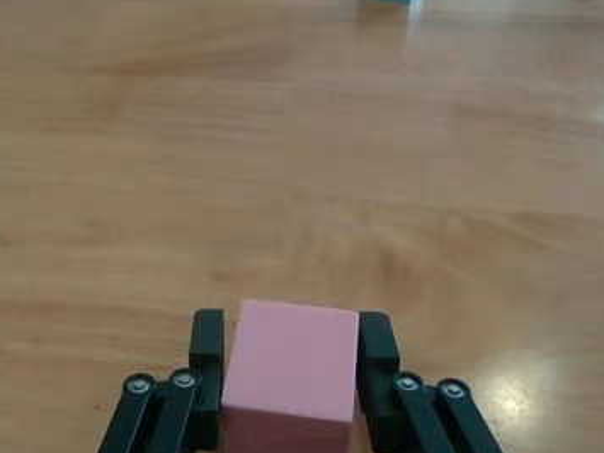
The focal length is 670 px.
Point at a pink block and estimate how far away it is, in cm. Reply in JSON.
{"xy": [288, 389], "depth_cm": 14.5}
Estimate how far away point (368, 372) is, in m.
0.153
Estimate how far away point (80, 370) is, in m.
0.191
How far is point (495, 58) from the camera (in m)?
0.315
